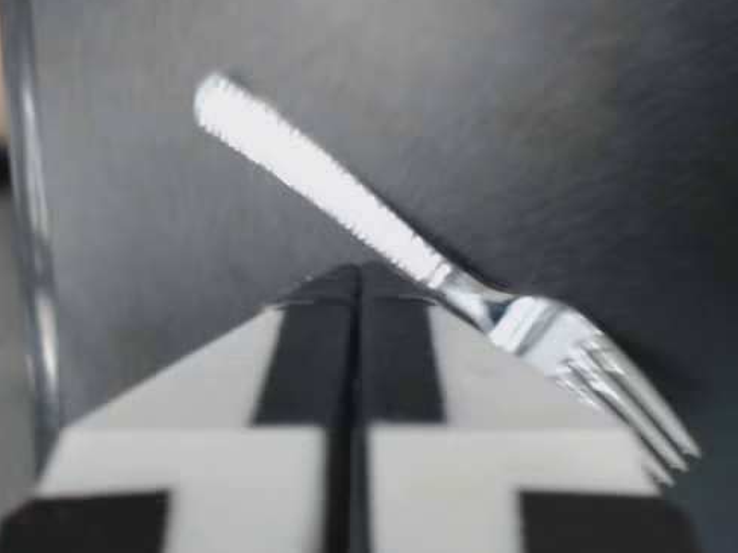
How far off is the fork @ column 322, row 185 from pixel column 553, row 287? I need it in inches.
3.1
